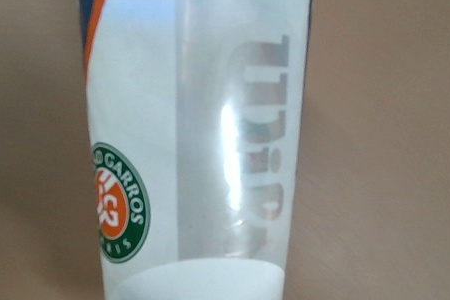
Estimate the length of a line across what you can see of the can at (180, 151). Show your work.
Physical size ≈ 5.7 cm
Edge pixels: (90, 143), (296, 163)
Size in pixels = √((296 - 90)² + (163 - 143)²) = 207 px
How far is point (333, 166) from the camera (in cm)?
25.8
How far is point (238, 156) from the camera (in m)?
0.098
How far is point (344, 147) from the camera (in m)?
0.258
